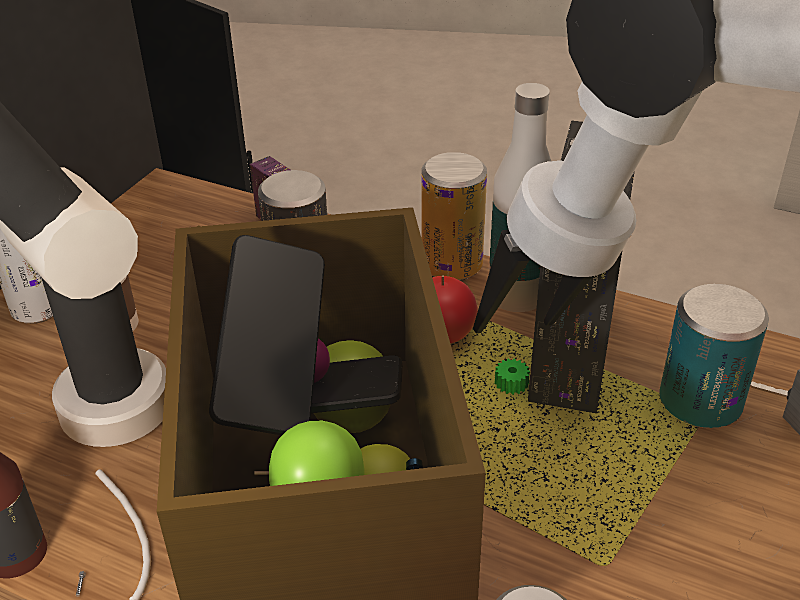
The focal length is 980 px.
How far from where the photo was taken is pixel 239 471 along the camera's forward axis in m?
0.828

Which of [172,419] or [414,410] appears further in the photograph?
[414,410]

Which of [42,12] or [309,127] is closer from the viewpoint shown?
[42,12]

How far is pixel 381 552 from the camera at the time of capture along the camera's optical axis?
2.097 ft

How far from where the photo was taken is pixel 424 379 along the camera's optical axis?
0.795 m

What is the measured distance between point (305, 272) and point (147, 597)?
0.274 meters

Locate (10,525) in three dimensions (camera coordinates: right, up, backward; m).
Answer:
(-0.287, -0.166, -0.722)

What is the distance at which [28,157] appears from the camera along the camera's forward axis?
692 millimetres

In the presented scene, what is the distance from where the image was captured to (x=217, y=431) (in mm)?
864

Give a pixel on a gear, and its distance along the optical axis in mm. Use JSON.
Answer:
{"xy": [512, 376], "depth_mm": 894}

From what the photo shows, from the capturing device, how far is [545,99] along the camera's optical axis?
865 mm

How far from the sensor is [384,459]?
72.0cm

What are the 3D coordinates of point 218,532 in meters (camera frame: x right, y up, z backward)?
(-0.112, -0.143, -0.604)

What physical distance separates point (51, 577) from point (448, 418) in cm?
33.7

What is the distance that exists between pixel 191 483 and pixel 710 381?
1.424 feet

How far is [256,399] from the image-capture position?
717mm

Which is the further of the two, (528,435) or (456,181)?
(456,181)

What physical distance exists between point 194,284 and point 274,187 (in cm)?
16.7
